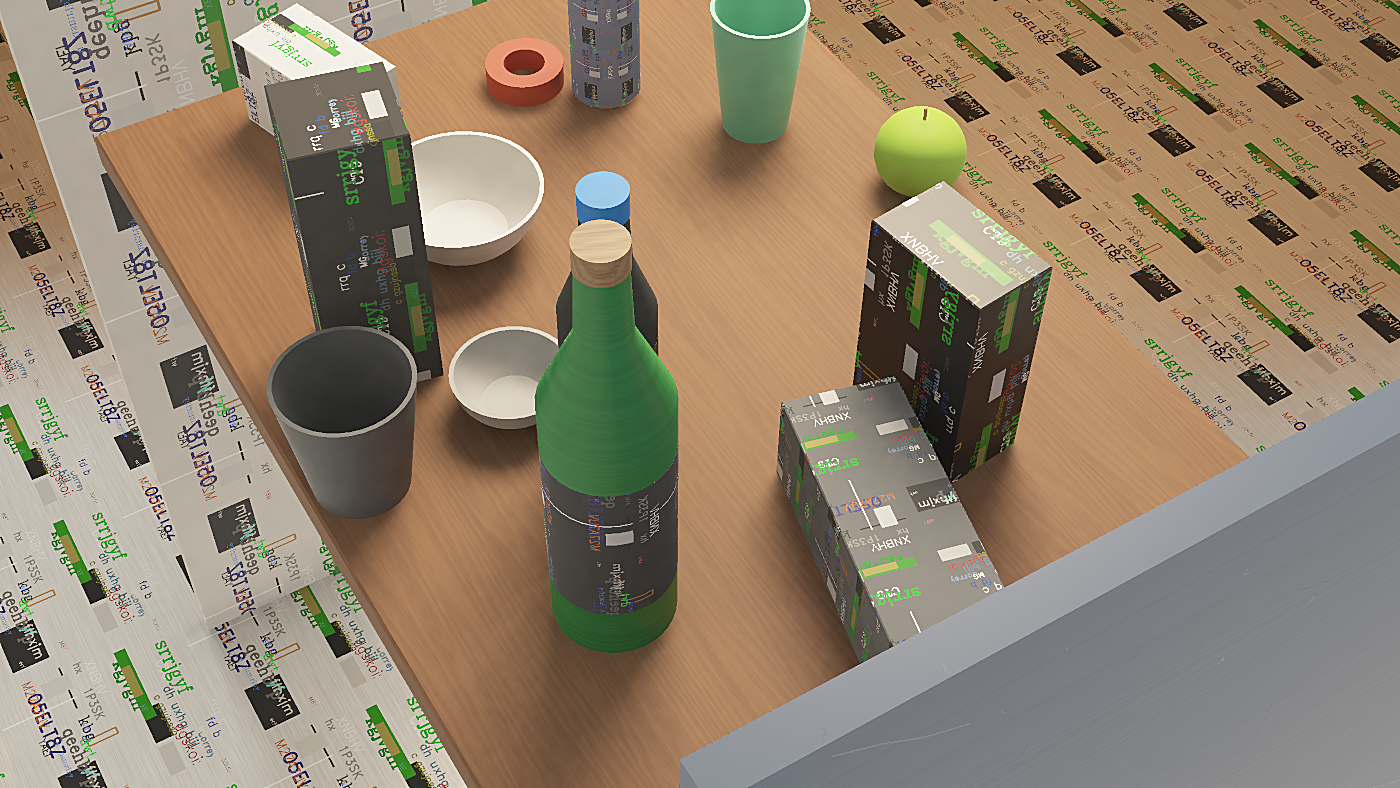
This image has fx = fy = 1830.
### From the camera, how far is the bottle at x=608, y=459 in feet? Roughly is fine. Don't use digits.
three feet

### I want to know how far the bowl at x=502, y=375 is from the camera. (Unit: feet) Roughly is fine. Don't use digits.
four feet

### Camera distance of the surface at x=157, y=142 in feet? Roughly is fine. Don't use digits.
five feet

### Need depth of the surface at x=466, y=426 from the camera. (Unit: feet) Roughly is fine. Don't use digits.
four feet

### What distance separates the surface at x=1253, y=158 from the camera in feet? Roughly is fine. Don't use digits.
nine feet

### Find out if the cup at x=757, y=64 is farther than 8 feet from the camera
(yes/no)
no

